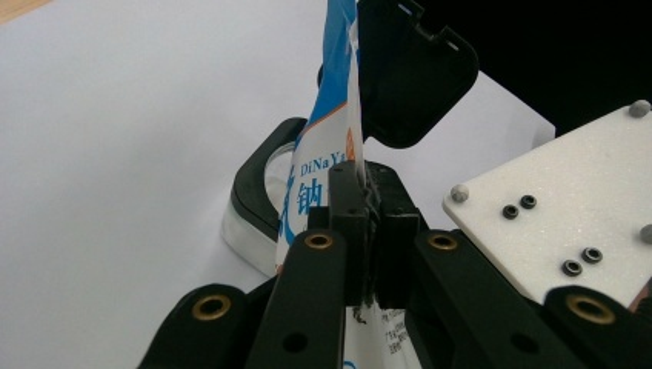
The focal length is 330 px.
Of point (33, 145) and point (100, 33), the one sitting further away is point (100, 33).
Seen from the camera, point (465, 160) lies at a depth of 37 cm.
Seen from the camera, point (248, 262) lies at a depth of 23 cm.
